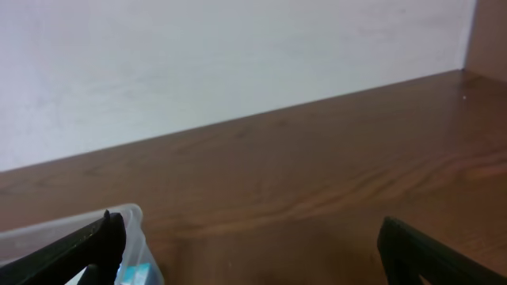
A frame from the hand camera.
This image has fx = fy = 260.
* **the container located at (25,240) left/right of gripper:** Left
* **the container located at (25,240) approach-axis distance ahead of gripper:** 13.0cm
